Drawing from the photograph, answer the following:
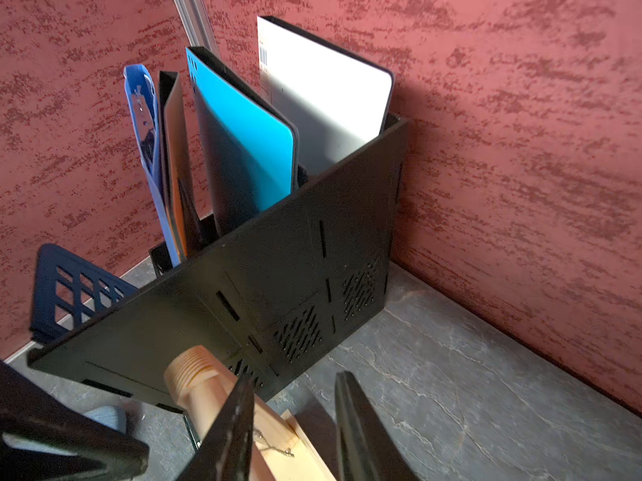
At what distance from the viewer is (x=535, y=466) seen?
29.3 centimetres

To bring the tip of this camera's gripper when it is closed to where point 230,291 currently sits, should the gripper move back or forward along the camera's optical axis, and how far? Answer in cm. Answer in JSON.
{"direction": "forward", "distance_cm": 7.6}

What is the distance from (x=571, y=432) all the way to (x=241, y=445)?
1.254ft

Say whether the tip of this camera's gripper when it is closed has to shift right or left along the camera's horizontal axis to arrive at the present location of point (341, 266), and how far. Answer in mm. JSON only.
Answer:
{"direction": "right", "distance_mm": 27}

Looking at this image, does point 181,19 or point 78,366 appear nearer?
point 78,366

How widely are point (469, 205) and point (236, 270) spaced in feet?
0.863

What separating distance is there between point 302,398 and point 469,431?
0.185 metres

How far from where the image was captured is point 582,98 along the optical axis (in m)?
0.199

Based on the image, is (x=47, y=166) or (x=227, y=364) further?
(x=47, y=166)

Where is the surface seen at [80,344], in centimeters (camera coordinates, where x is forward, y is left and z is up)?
(12.3, 11.9, -4.8)

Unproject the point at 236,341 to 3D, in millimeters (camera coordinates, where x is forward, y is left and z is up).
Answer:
(214, 70, -76)

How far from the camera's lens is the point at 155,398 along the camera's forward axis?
0.624 feet

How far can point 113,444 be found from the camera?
9.7 centimetres

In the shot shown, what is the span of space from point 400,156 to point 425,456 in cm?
29.1

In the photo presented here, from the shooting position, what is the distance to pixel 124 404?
0.353m

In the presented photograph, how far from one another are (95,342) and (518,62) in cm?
31.8

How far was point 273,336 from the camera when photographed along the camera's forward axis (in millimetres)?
251

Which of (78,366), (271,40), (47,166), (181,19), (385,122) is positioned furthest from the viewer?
(181,19)

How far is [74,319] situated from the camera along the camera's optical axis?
157mm

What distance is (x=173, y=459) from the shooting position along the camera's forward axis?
0.312 metres

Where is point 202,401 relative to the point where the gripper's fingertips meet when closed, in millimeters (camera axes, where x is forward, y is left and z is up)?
(24, 45, -20)

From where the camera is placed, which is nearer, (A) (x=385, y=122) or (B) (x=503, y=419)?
(A) (x=385, y=122)

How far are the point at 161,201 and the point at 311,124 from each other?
0.594 feet

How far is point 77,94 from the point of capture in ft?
1.223

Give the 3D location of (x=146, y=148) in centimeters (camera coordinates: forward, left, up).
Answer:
(14.7, 10.2, 5.0)

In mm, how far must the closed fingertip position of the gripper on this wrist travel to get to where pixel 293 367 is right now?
251

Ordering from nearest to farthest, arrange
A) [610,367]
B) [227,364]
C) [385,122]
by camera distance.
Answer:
[385,122] < [227,364] < [610,367]
